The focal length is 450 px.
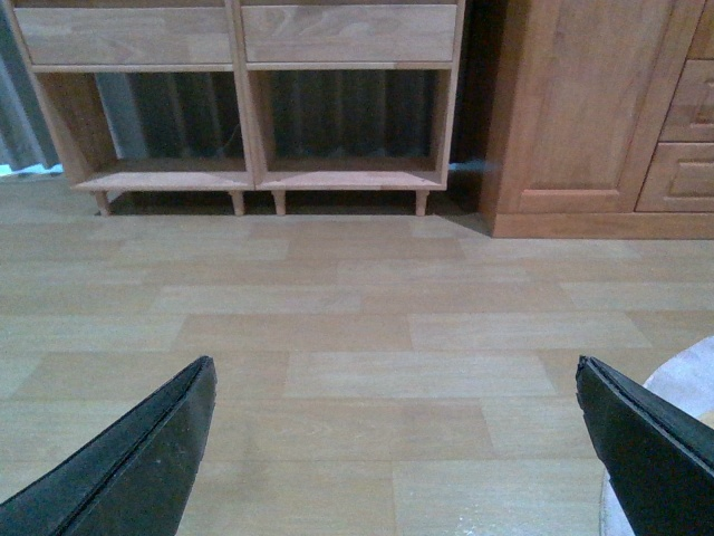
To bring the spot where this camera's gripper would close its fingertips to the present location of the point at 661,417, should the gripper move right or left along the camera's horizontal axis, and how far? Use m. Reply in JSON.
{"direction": "right", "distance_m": 0.045}

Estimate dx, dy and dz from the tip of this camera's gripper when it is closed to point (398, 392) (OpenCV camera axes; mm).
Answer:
(68, 192, 703)

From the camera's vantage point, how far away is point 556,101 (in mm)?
1121

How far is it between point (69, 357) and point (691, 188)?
5.265ft

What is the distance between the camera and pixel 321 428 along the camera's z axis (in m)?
0.738

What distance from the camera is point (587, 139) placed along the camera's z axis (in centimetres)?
117.0

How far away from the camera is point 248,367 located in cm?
85.4

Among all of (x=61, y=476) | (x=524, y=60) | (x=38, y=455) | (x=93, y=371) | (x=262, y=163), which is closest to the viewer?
(x=61, y=476)

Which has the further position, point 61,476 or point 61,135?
point 61,135

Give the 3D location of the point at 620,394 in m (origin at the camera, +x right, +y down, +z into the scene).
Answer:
(0.051, 0.023, 0.085)

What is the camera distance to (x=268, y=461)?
68.3 centimetres

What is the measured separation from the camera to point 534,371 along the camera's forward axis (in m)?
0.854

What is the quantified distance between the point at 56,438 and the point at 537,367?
2.804ft

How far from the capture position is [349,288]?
3.561 feet

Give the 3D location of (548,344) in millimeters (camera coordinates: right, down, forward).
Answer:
(397, 147, 919)

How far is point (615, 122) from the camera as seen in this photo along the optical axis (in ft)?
3.768

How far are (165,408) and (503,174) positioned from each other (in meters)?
1.258

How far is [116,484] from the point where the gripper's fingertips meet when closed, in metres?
0.056

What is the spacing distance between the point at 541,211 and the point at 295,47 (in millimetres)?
814

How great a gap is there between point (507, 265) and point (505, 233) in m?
0.170

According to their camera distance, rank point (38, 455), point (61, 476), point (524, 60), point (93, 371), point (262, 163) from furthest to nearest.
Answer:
point (262, 163), point (524, 60), point (93, 371), point (38, 455), point (61, 476)

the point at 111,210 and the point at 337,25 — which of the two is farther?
the point at 111,210

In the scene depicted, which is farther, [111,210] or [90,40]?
[111,210]

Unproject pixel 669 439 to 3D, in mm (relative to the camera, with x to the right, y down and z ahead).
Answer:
(52, 28, 74)

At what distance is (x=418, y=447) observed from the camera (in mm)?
706

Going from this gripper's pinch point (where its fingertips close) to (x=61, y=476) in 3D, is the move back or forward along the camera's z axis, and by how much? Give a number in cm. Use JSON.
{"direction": "back", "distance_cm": 3.4}

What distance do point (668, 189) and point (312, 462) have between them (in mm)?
1221
